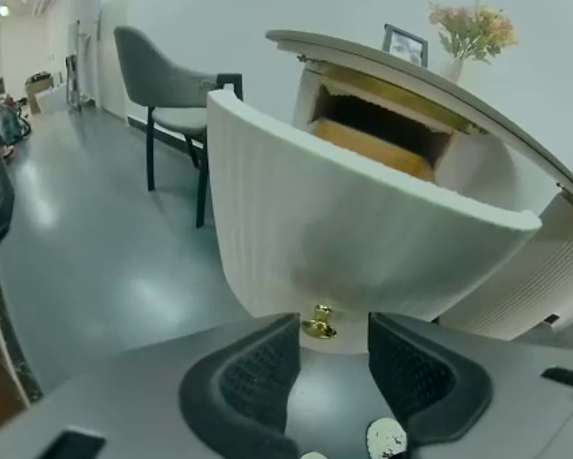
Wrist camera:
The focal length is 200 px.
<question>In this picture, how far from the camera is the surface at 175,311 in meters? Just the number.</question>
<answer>0.714</answer>
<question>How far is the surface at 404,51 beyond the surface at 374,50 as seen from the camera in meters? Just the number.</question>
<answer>0.169</answer>
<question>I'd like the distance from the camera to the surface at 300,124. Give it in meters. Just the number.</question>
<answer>0.371</answer>
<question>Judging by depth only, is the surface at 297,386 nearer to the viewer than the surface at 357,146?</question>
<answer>No.</answer>
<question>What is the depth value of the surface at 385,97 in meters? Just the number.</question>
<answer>0.249</answer>
